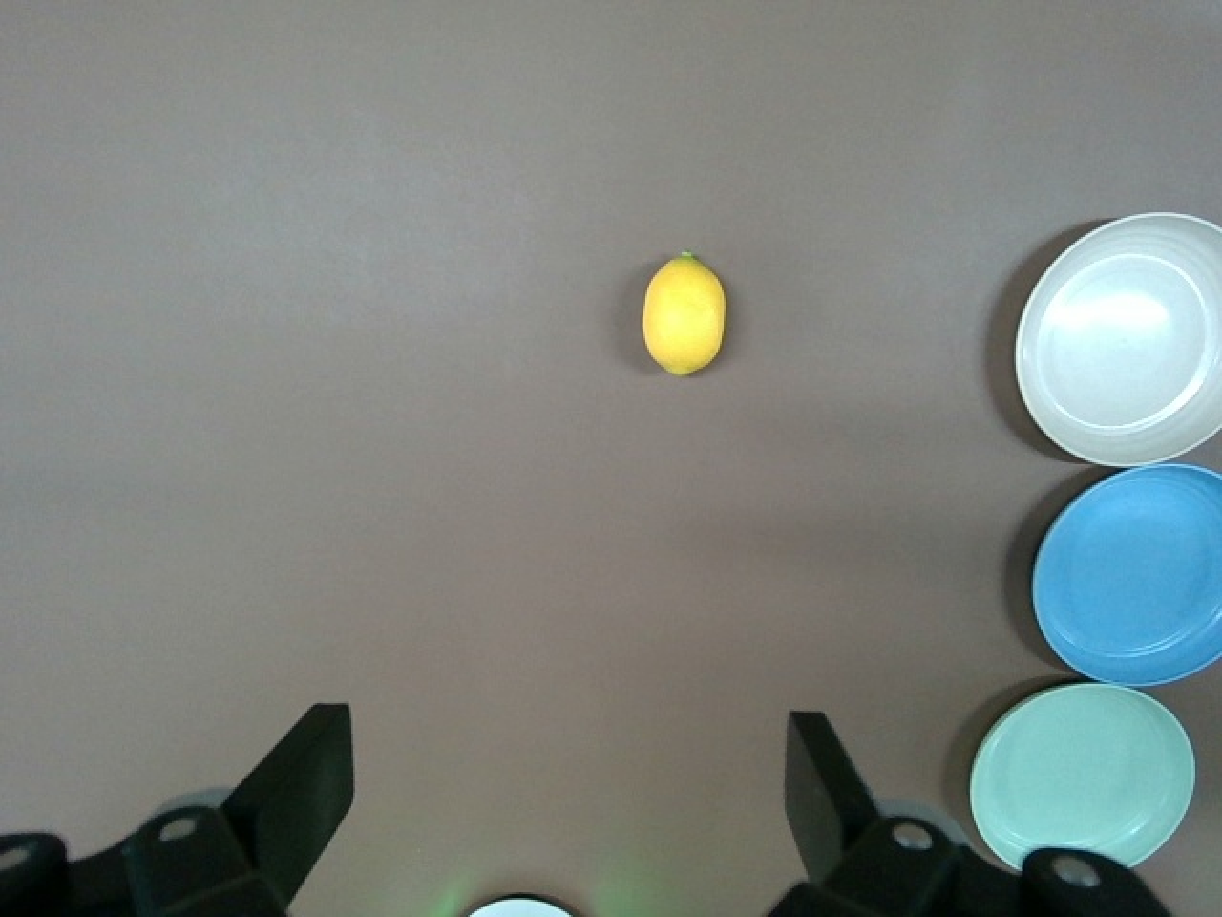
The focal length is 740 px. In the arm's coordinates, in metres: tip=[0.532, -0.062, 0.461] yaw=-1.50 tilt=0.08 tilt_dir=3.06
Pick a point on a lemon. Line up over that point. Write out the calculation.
Lemon: pixel (684, 297)
Spot straight below the gripper: (611, 446)
Offset right in the picture ≈ 0.057 m
Offset up in the picture ≈ 0.118 m
Picture right, in the arm's axes = (cos(yaw), sin(yaw)) = (cos(-1.50), sin(-1.50)) = (0.071, -0.997)
Picture up, in the arm's axes = (-sin(yaw), cos(yaw)) = (0.997, 0.071)
Move = offset right × picture right + offset up × picture up = 0.057 × (0.071, -0.997) + 0.118 × (0.997, 0.071) = (0.122, -0.048) m
Target = tip + move = (0.532, -0.062) + (0.122, -0.048) = (0.654, -0.110) m
Distance to move = √(0.122² + (-0.048)²) = 0.131 m
Lined up already (within 0.02 m)? 0.131 ≥ 0.02, so no
